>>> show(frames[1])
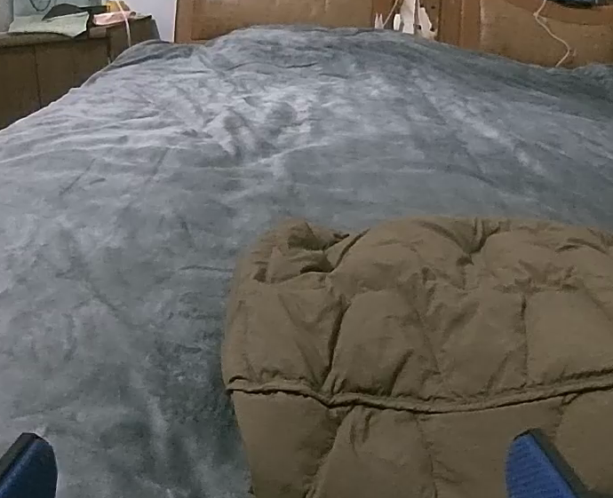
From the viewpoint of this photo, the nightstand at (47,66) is 184 cm away.
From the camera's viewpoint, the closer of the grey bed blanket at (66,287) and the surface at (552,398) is the surface at (552,398).
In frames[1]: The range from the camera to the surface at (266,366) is 34 cm.
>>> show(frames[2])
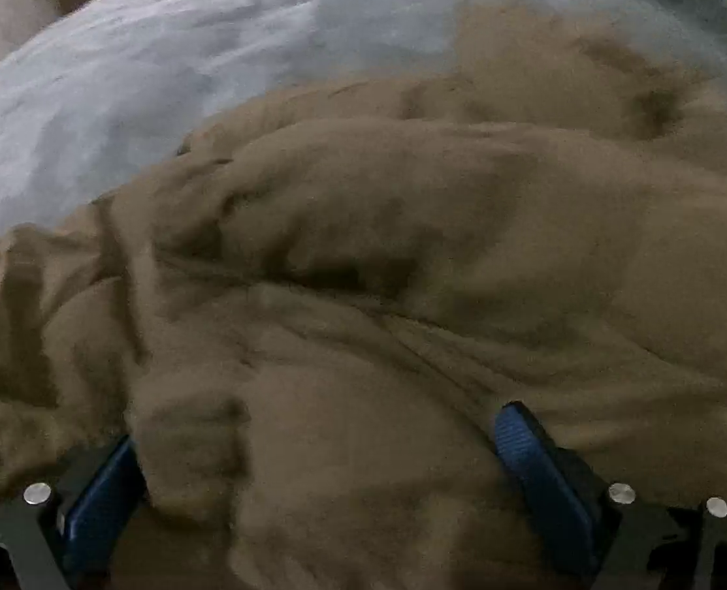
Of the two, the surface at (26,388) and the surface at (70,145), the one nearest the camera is the surface at (26,388).
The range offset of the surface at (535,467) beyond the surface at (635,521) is 3 cm.
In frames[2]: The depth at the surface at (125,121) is 29 cm.
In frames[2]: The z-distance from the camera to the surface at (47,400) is 11 cm.
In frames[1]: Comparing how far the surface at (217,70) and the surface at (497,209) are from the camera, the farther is the surface at (217,70).
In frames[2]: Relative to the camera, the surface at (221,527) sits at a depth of 8 cm.
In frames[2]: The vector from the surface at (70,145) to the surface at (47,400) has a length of 29 cm.
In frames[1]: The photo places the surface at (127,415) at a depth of 39 cm.
